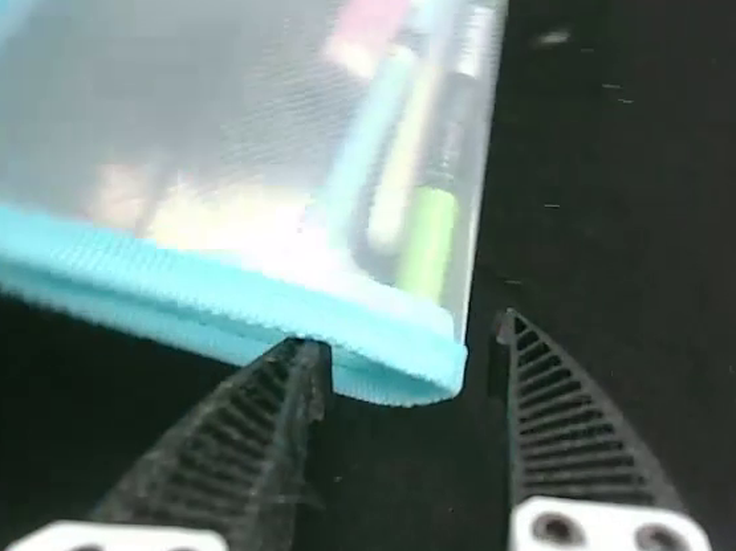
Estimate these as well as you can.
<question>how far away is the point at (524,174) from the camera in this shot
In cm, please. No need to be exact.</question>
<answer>23</answer>
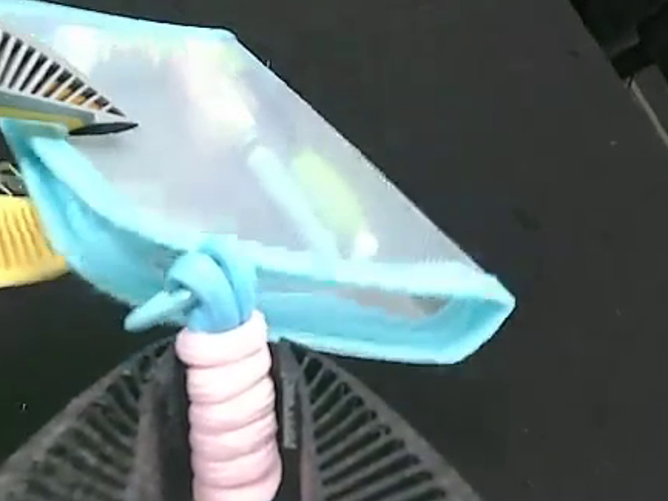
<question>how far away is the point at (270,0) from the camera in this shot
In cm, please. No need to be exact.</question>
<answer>37</answer>
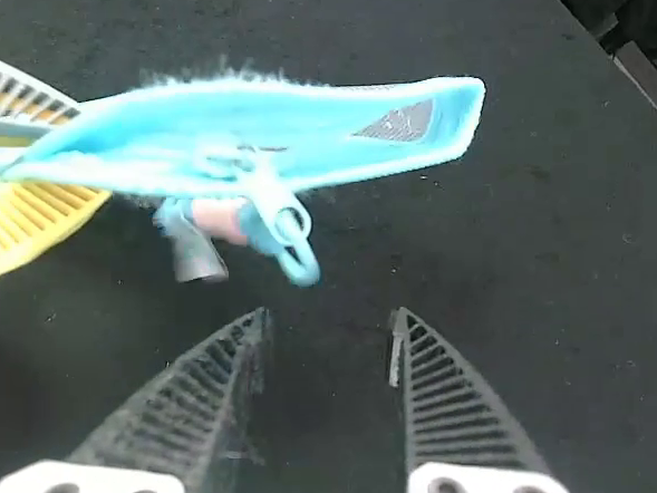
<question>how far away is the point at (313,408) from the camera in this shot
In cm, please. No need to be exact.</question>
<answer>28</answer>
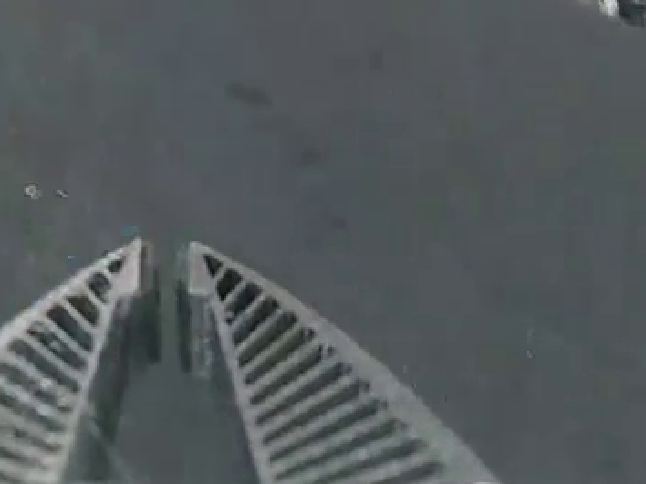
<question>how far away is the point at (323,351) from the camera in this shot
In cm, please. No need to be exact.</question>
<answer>11</answer>
